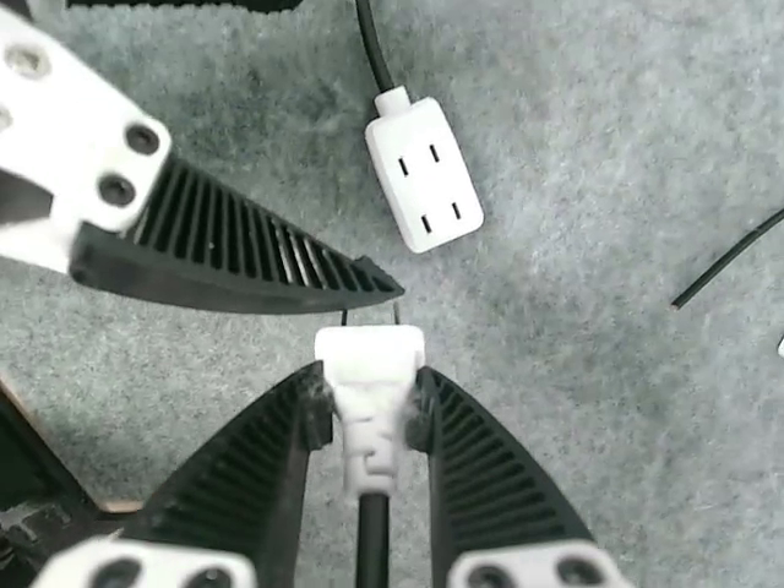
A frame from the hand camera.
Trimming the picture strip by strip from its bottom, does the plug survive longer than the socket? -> No.
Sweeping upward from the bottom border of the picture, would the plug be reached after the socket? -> No.
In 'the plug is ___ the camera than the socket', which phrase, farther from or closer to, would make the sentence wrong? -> Farther from.
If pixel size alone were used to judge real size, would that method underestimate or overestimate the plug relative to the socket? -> Overestimate.
